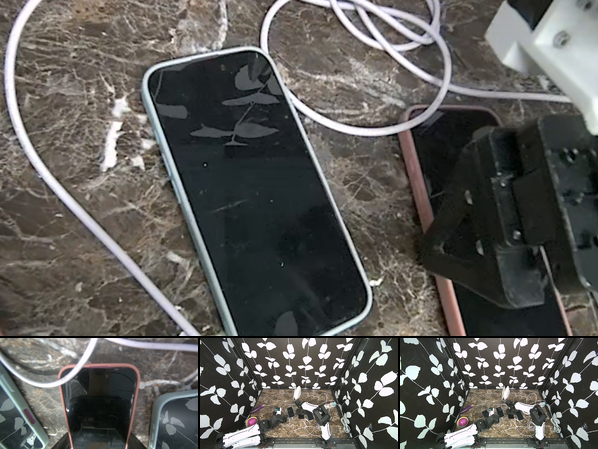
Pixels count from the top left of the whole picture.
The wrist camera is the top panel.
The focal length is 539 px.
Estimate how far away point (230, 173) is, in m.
0.269
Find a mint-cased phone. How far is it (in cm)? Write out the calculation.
Position in the image: (252, 201)
Opposite edges: (187, 224), (323, 176)
Size in the image = √((323 − 187)² + (224 − 176)²) = 144 px
Real size ≈ 7.5 cm
Distance = focal length × real size / size in the image = 539 × 7.5 / 144 = 28.1 cm
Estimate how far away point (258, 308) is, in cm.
24.9
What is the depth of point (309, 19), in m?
0.334
